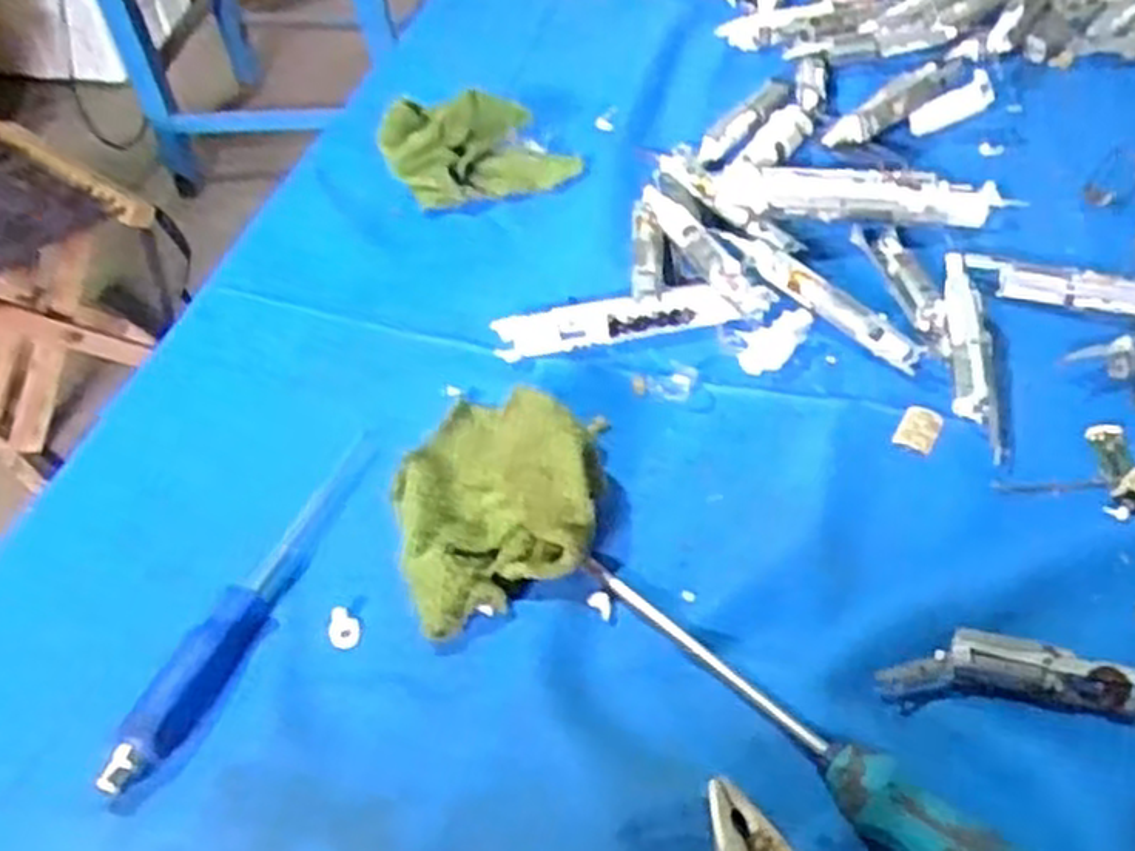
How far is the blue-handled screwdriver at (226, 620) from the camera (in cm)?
47.2
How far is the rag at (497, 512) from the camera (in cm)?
50.1
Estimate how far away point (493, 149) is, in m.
0.663
